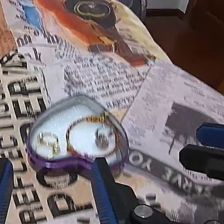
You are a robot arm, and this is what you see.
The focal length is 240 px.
* **camera-to-spot at pixel (116, 80) distance (centimetres):** 35.5
* **the spot at pixel (150, 11) camera range (centimetres):** 203.1
* **sensor-to-spot at pixel (130, 73) distance (centimetres):** 37.5
* **the spot at pixel (37, 86) camera range (centimetres):** 30.3
* **greater camera distance (the spot at pixel (146, 61), the spot at pixel (27, 86)):** spot at pixel (146, 61)
